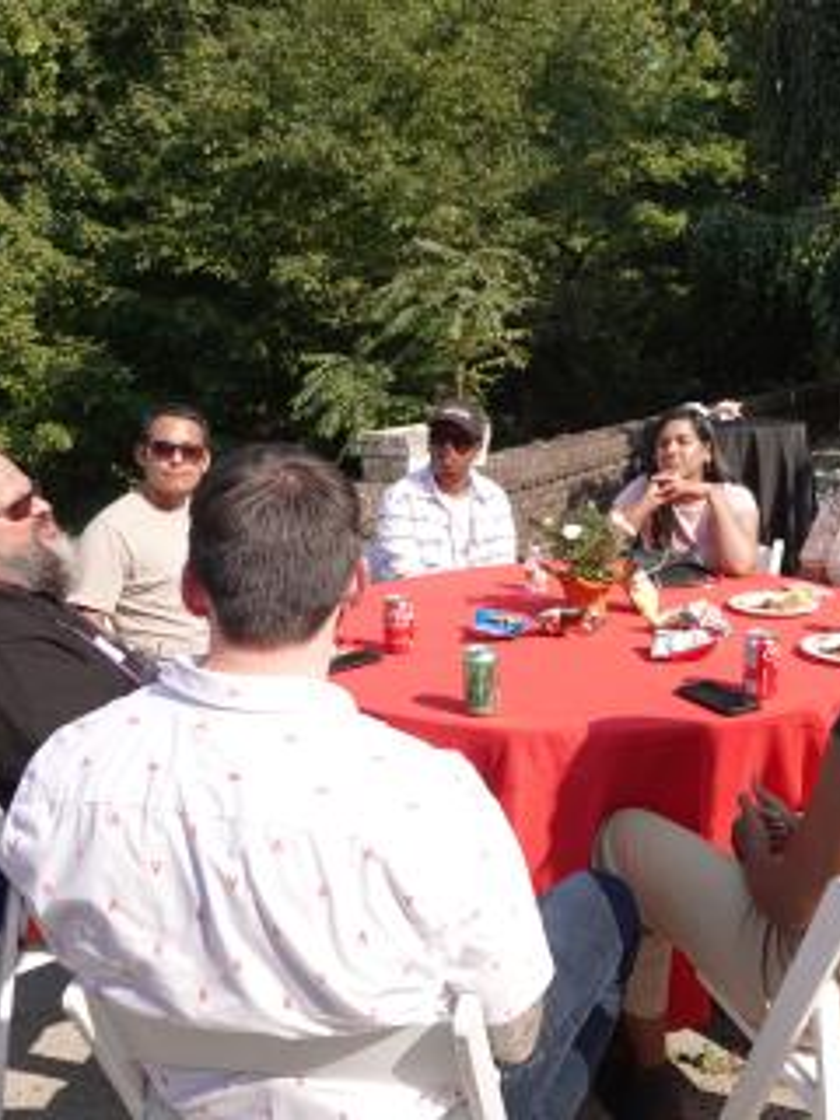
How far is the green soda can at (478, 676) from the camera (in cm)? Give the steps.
Opposite edges: (480, 644), (480, 716)
Physical size ≈ 14.8 cm
Size in pixels = 716 − 644 = 72 px
Focal length ≈ 1230 px
Depth = focal length × physical size ÷ size in pixels = 1230 × 14.8 ÷ 72 = 252.8 cm
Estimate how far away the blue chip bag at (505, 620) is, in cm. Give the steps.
Opposite edges: (472, 616), (532, 627)
Physical size ≈ 16.0 cm
Size in pixels = √((532 − 472)² + (627 − 616)²) = 61 px
Depth = focal length × physical size ÷ size in pixels = 1230 × 16.0 ÷ 61 = 322.6 cm
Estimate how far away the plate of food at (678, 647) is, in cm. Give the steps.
Opposite edges: (649, 645), (716, 645)
Physical size ≈ 16.0 cm
Size in pixels = 716 − 649 = 67 px
Depth = focal length × physical size ÷ size in pixels = 1230 × 16.0 ÷ 67 = 293.7 cm
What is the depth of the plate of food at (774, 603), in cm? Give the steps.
Opposite edges: (726, 607), (824, 595)
Physical size ≈ 27.8 cm
Size in pixels = √((824 − 726)² + (607 − 595)²) = 99 px
Depth = focal length × physical size ÷ size in pixels = 1230 × 27.8 ÷ 99 = 345.4 cm
